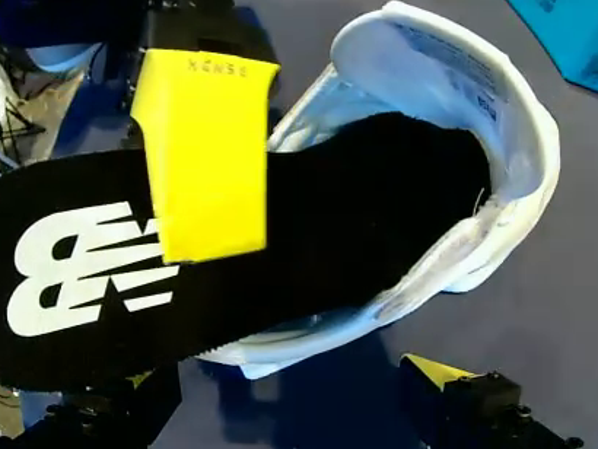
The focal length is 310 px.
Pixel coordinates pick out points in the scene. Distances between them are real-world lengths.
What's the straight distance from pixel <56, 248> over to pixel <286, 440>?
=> 18.5 centimetres.
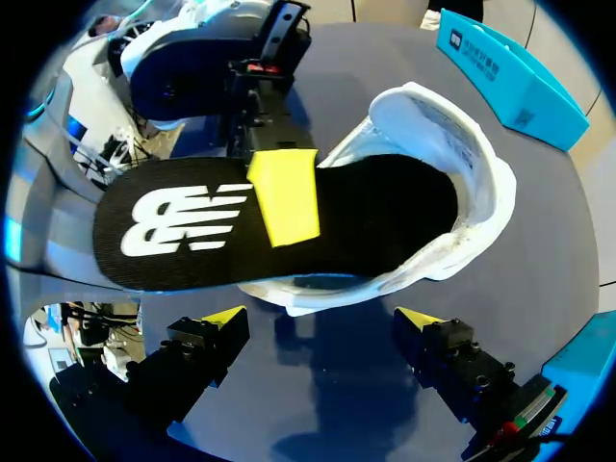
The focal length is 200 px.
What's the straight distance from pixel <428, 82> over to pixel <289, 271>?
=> 40.9 centimetres.
